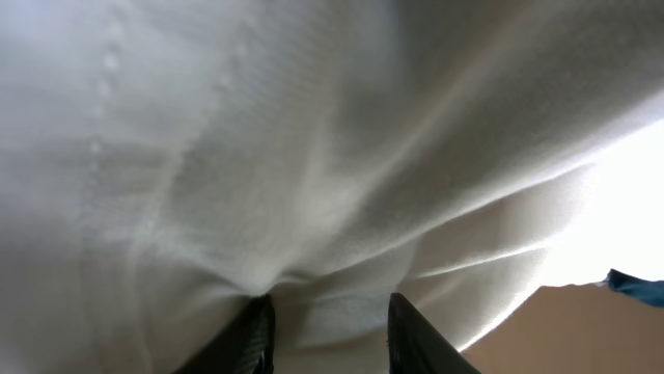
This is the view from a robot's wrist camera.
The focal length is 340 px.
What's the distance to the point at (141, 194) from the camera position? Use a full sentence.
The estimated depth of the point at (141, 194) from the camera is 64 millimeters.

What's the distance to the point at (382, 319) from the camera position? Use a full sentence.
The estimated depth of the point at (382, 319) from the camera is 107 millimeters.

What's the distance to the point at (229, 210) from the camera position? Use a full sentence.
The estimated depth of the point at (229, 210) from the camera is 70 millimeters.

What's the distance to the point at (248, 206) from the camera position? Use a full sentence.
The estimated depth of the point at (248, 206) from the camera is 71 millimeters.

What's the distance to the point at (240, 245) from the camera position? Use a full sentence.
The estimated depth of the point at (240, 245) from the camera is 77 millimeters.

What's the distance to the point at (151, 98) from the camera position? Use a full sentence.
The estimated depth of the point at (151, 98) from the camera is 55 millimeters.

